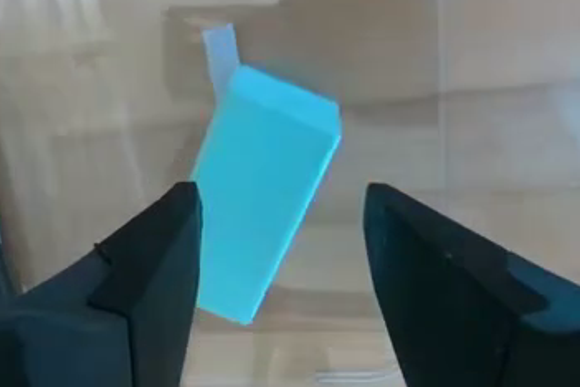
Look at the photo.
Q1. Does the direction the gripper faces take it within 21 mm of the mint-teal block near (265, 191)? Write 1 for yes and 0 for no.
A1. 1

